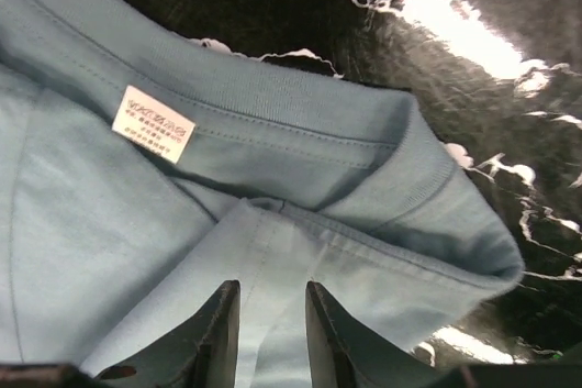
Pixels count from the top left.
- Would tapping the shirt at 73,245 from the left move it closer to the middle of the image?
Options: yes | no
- yes
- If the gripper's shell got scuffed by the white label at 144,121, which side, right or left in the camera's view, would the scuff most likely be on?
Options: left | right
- left
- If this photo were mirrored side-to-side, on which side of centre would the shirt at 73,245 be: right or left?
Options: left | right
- right
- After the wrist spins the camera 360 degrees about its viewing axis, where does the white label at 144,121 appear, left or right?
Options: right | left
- left
